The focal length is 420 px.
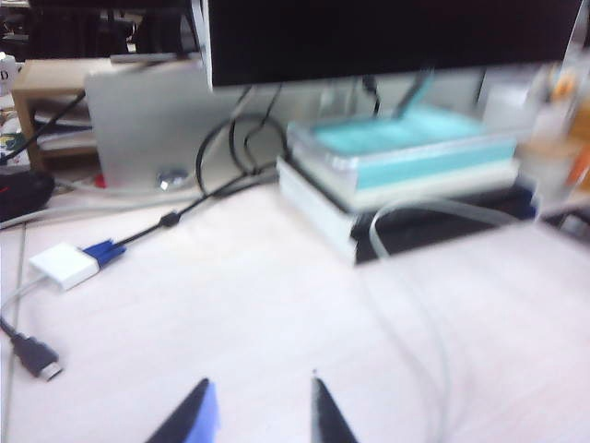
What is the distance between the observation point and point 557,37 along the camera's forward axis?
22.97 inches

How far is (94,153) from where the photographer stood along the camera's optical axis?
0.617m

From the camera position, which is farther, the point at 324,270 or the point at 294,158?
the point at 294,158

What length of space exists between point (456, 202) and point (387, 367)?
0.254 m

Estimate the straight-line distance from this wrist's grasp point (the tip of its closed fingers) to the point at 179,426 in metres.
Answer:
0.022

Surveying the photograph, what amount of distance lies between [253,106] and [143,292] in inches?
11.60

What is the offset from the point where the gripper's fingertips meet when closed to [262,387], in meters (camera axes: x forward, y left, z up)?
(0.227, 0.022, -0.088)

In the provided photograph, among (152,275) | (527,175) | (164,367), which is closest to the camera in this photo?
(164,367)

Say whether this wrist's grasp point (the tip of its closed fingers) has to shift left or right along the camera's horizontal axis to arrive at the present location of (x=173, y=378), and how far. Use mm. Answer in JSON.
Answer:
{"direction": "left", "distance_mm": 91}

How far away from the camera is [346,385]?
1.071ft

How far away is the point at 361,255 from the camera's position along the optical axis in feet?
1.503

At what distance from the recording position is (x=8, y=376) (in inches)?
12.62

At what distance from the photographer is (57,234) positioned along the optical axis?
1.608ft

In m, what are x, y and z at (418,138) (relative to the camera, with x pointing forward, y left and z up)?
(0.546, -0.151, 0.109)

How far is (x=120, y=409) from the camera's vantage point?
0.301 meters

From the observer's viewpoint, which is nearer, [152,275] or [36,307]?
[36,307]

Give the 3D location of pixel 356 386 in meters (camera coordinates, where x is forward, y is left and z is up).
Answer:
(0.326, -0.041, -0.127)

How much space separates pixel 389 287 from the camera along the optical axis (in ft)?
1.421

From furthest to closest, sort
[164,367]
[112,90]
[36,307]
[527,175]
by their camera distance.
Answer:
[527,175] > [112,90] > [36,307] > [164,367]

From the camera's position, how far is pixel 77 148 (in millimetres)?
588

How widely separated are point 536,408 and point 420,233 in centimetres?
21.7

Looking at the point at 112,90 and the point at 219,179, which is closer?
the point at 112,90

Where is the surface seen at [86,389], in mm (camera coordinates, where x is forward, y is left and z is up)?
(315, 162, -125)

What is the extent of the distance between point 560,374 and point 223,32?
40.9 cm

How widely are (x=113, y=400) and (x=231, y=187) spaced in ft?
1.171

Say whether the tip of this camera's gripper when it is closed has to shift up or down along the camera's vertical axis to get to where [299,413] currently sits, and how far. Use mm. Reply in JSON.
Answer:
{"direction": "down", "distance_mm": 100}

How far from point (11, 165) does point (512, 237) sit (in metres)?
0.646
